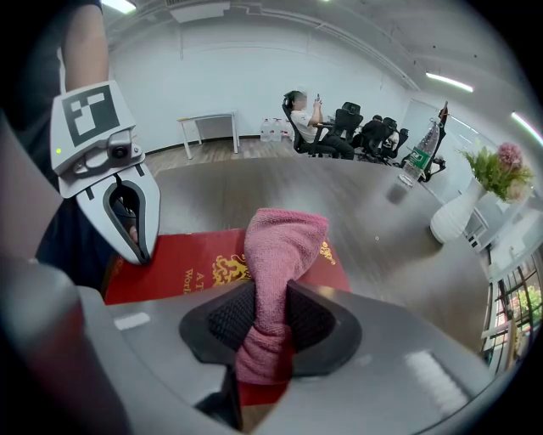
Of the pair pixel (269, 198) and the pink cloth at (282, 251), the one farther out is pixel (269, 198).
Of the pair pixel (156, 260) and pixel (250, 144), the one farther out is pixel (250, 144).
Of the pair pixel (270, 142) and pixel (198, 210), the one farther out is pixel (270, 142).
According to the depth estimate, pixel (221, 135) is 2.48 meters from the camera.
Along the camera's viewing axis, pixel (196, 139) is 2.41 meters out.
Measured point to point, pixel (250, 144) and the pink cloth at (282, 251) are 2.93 meters apart.
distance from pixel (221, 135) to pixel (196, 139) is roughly 0.61 meters
